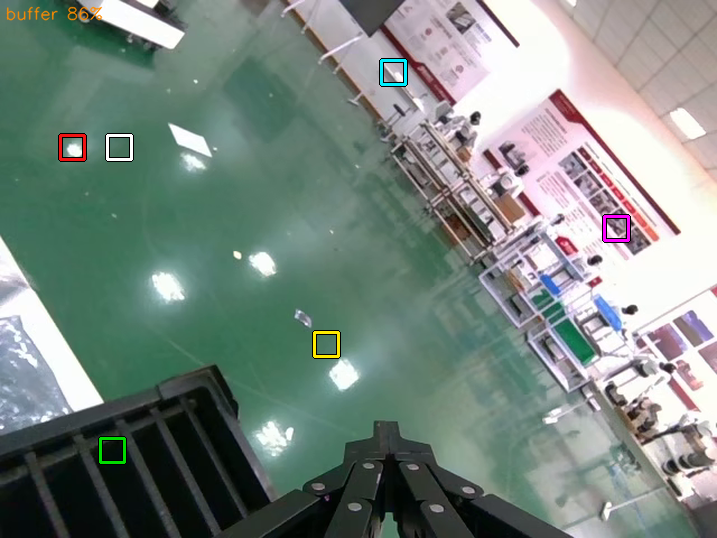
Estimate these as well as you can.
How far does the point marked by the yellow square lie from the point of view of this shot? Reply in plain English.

The point marked by the yellow square lies at roughly 7.9 ft from the camera.

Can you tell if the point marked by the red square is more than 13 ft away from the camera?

Nope

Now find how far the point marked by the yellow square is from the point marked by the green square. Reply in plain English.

The point marked by the green square and the point marked by the yellow square are 6.7 ft apart.

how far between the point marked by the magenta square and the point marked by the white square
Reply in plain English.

A string stretched from the point marked by the magenta square to the point marked by the white square would measure 19.9 ft.

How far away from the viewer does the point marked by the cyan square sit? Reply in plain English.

From the viewpoint of this photo, the point marked by the cyan square is 22.0 ft away.

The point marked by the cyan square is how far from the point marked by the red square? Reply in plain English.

The real-world distance between the point marked by the red square and the point marked by the cyan square is approximately 18.8 ft.

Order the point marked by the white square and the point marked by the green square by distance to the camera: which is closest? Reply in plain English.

Looking at the point marked by the white square and the point marked by the green square, what sits nearer the lens is the point marked by the green square.

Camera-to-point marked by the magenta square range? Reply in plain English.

From the lens, the point marked by the magenta square is about 19.6 ft away.

